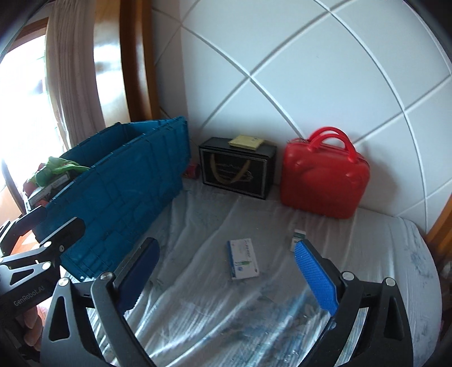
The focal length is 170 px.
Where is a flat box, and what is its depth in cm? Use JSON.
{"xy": [242, 258], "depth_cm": 42.5}
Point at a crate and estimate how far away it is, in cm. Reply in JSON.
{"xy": [119, 181], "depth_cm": 34.1}
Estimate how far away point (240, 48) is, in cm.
45.8
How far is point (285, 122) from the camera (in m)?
0.56
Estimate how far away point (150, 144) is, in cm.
41.8
